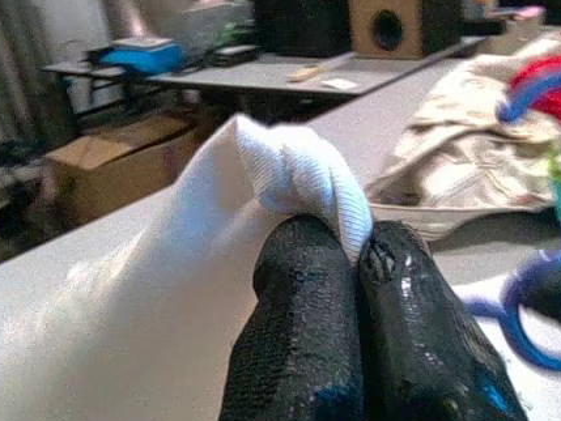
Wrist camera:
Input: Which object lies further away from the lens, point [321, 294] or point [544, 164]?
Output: point [544, 164]
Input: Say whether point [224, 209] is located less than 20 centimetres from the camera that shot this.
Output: yes
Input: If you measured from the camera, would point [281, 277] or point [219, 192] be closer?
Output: Closer: point [281, 277]
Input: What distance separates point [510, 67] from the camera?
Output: 76.0 centimetres, roughly.
